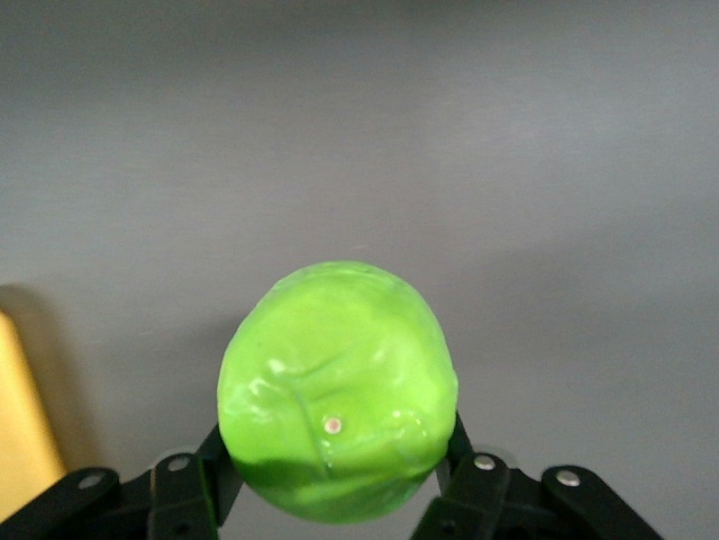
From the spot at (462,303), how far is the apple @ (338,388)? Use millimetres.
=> I'd say 215 mm.
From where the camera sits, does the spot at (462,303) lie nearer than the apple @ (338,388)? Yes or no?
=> no
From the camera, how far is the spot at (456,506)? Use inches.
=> About 3.6 in from the camera.
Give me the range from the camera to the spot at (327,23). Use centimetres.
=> About 29.5 cm.
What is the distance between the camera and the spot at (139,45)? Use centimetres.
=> Close to 29.9 cm.
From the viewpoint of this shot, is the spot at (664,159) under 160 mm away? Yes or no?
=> no
